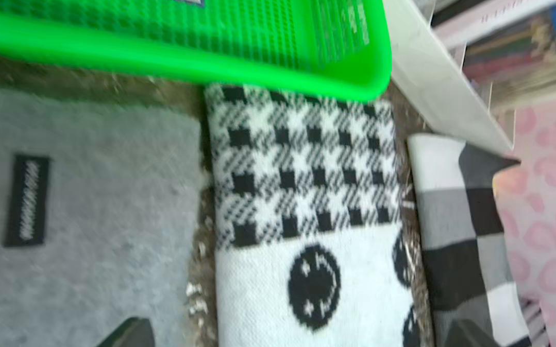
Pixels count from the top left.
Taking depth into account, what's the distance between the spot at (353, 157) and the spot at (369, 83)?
0.077 meters.

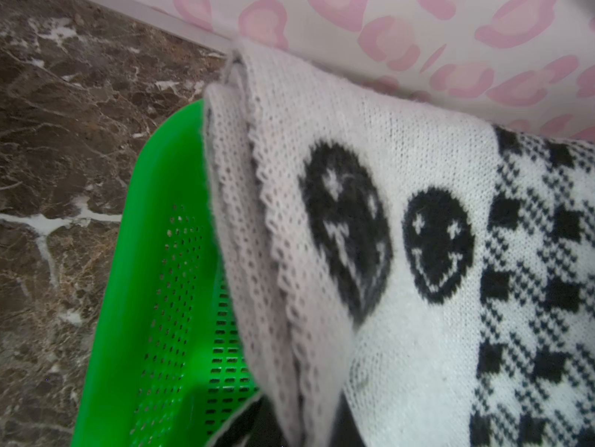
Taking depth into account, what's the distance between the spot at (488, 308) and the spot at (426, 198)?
0.081 meters.

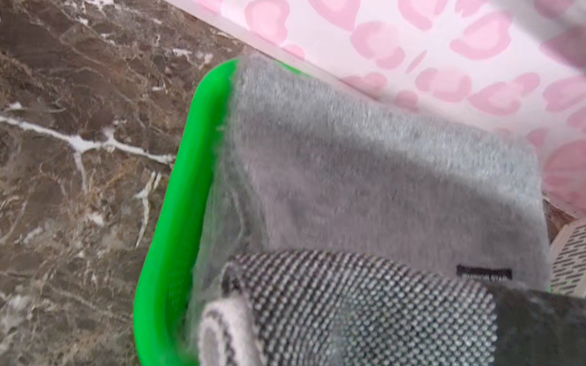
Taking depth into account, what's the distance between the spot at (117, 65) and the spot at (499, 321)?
0.392 meters.

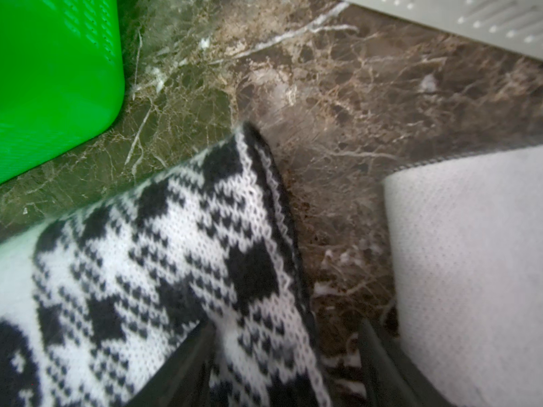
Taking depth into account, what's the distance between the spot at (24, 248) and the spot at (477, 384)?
0.214 meters.

